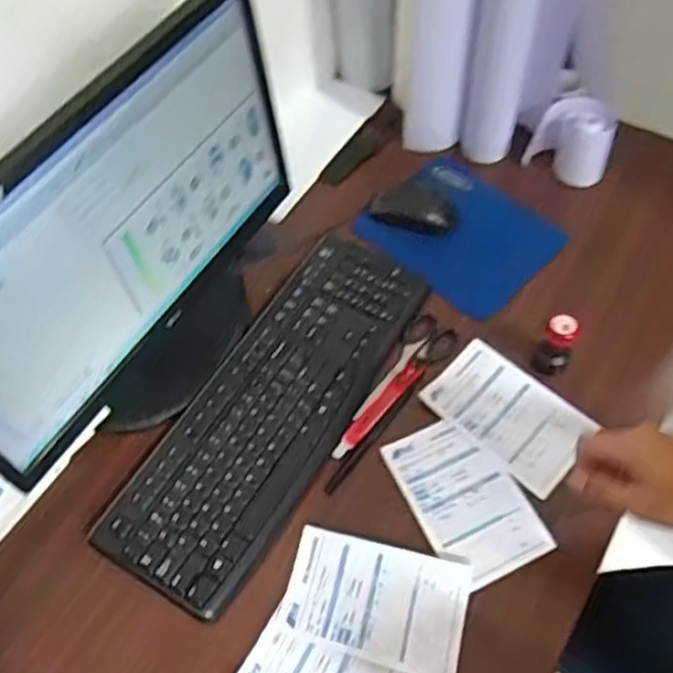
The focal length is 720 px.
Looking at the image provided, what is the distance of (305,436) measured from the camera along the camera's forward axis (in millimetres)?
746

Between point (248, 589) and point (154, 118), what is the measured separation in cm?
43.5

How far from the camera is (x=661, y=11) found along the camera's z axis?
110.5 centimetres

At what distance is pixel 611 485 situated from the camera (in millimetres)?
583

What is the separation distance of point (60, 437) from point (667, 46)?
110.9 centimetres

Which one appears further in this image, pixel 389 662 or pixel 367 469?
pixel 367 469

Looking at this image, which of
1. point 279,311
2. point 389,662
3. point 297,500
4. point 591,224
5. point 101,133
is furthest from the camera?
point 591,224

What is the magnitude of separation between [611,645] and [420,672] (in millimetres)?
241

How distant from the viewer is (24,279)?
55.6cm

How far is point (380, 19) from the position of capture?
3.074ft

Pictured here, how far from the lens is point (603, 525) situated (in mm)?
773

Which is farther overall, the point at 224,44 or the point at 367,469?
the point at 367,469

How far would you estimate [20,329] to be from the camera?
0.58 meters

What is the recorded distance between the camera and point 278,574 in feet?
2.25

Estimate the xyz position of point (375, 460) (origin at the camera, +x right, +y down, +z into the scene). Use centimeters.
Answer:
(4.0, 12.9, 74.6)

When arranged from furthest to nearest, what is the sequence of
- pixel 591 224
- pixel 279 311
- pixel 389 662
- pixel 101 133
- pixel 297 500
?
pixel 591 224, pixel 279 311, pixel 297 500, pixel 389 662, pixel 101 133

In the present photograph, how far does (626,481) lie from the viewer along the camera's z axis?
0.57 meters

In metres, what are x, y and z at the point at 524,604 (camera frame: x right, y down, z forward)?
(0.205, 0.292, 0.784)

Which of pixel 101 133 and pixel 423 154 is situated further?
pixel 423 154

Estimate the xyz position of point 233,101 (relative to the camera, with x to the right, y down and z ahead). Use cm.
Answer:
(-9.8, -22.4, 68.4)

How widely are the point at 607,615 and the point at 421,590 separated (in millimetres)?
234

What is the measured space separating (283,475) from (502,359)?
0.27 meters

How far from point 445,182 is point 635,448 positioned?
47.5 cm
